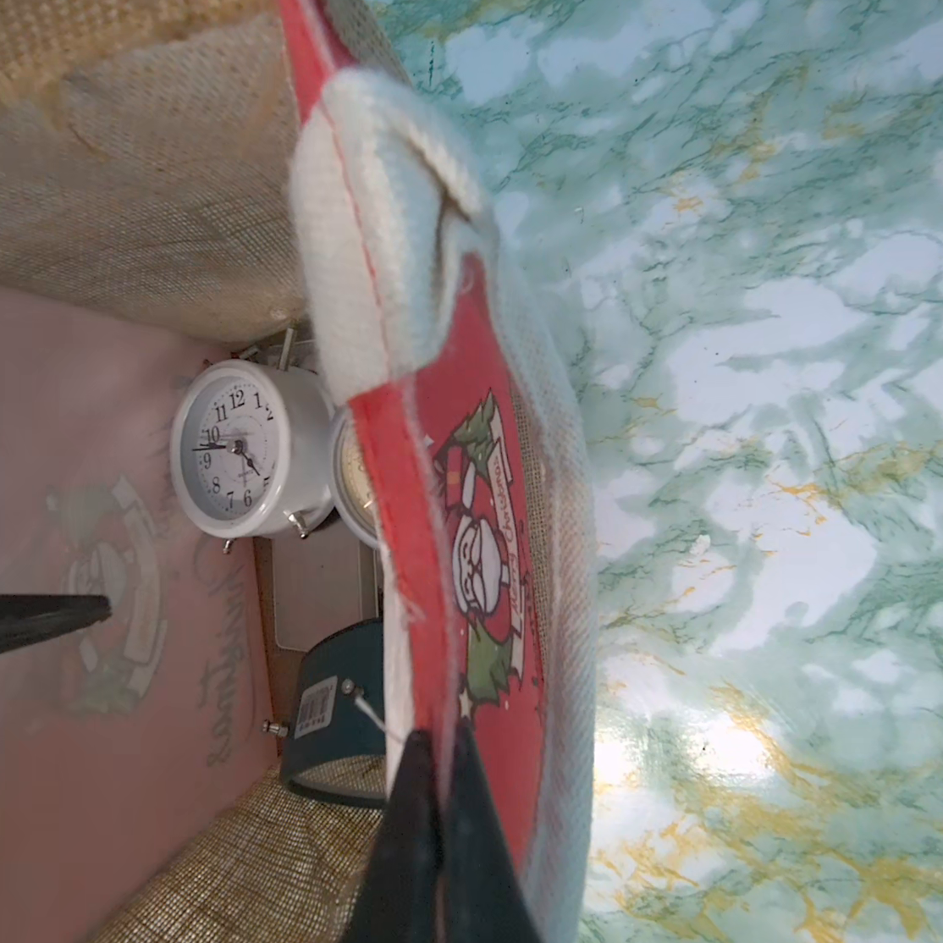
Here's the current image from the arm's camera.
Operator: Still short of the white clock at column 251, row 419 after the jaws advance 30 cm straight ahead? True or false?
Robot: false
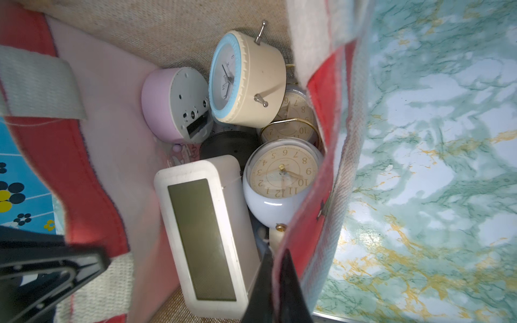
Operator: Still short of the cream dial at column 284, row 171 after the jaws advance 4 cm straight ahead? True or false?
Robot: true
